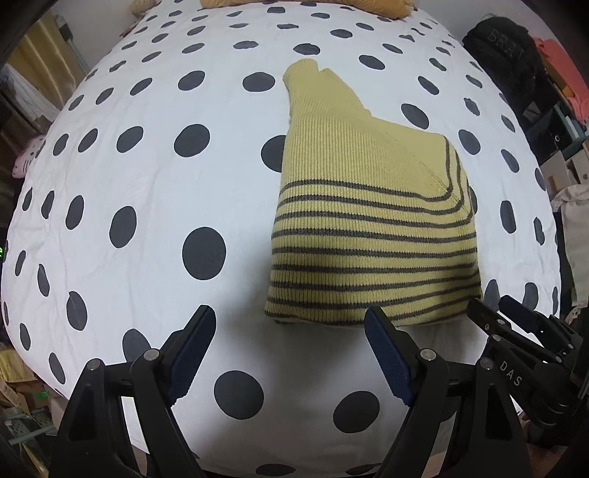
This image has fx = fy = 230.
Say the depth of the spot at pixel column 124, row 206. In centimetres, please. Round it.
~26 centimetres
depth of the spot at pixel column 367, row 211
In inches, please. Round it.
~8 inches
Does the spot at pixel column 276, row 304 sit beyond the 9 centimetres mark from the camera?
yes
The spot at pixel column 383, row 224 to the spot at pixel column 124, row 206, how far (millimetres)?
~339 millimetres
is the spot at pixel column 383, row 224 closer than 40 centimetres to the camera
yes
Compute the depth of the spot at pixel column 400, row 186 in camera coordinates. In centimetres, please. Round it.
~21 centimetres
